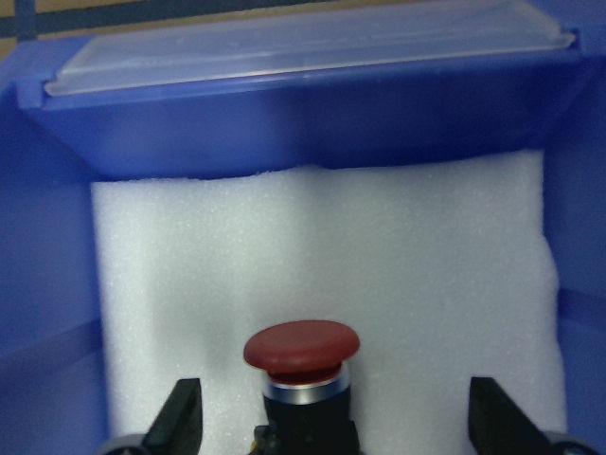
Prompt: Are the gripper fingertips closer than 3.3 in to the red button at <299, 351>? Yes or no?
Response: yes

